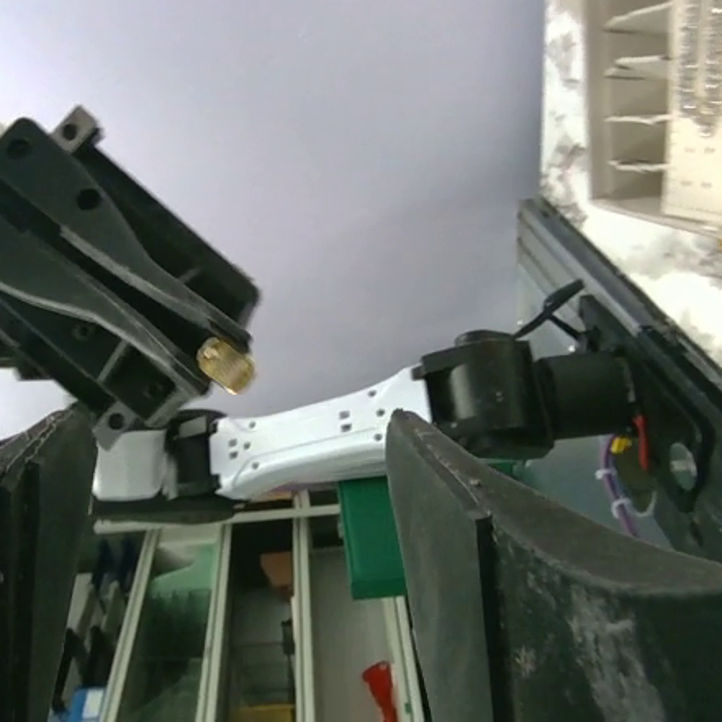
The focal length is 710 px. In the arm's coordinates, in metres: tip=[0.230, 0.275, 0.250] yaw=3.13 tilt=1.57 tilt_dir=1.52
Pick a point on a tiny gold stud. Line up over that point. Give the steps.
Tiny gold stud: pixel (226, 365)
Spot straight below the gripper: right of the picture
Offset right in the picture ≈ 0.007 m, ignoring height (the point only appears left of the landing spot because of the viewpoint)
Offset up in the picture ≈ -0.022 m
Picture right, in the arm's axes = (cos(yaw), sin(yaw)) = (cos(3.13), sin(3.13)) = (-1.000, 0.012)
Picture up, in the arm's axes = (-sin(yaw), cos(yaw)) = (-0.012, -1.000)
Move = offset right × picture right + offset up × picture up = 0.007 × (-1.000, 0.012) + (-0.022) × (-0.012, -1.000) = (-0.007, 0.022) m
New position = tip + move = (0.230, 0.275) + (-0.007, 0.022) = (0.223, 0.297) m
Length of the move = √((-0.007)² + 0.022²) = 0.023 m
Lined up to begin with (within 0.02 m)? 0.023 ≥ 0.02, so no
